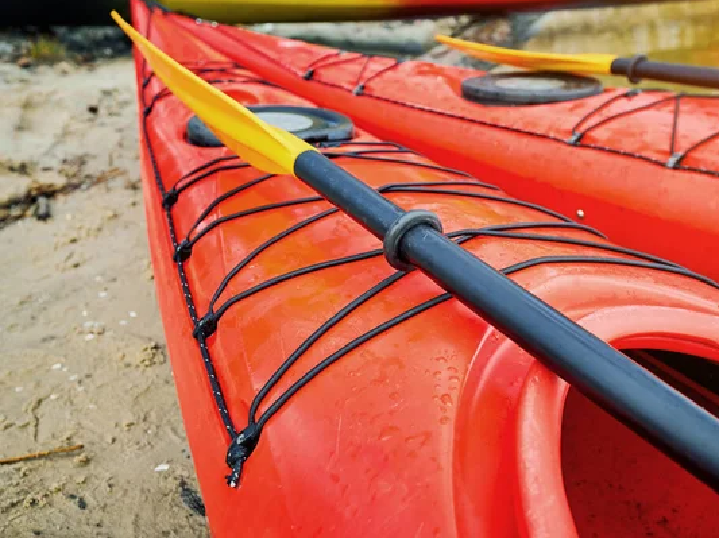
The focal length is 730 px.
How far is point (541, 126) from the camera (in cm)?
127.6
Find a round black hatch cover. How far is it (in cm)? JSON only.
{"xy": [285, 120], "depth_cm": 113.5}
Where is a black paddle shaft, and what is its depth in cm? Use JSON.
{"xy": [559, 341], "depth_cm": 58.8}
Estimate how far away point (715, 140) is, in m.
1.111
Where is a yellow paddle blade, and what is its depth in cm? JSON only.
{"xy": [223, 112], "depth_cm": 99.7}
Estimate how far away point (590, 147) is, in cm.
119.9
